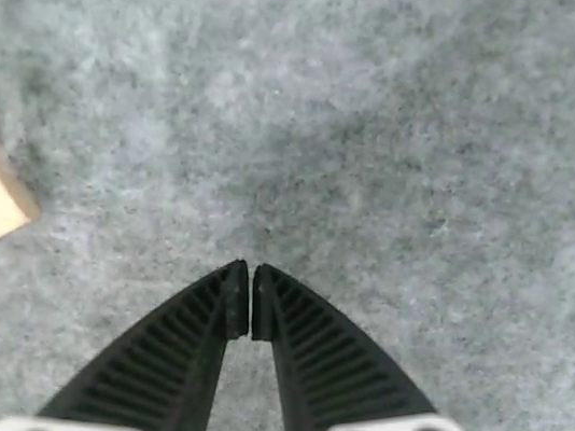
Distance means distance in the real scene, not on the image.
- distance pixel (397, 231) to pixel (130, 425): 8.5 centimetres.
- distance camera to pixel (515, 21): 12.4 centimetres.
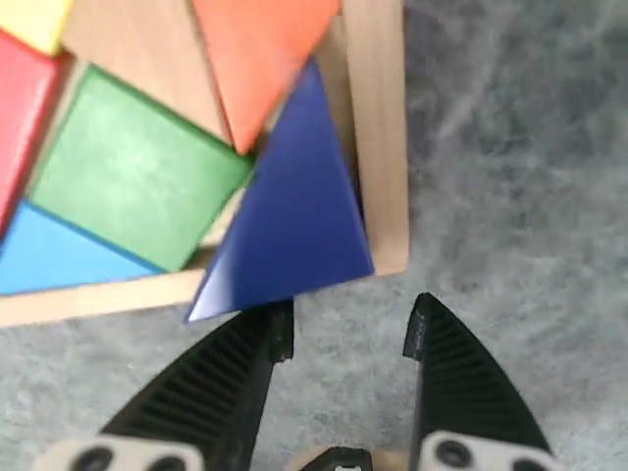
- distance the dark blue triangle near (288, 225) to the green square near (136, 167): 3.5 centimetres.
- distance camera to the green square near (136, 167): 9.5 centimetres.
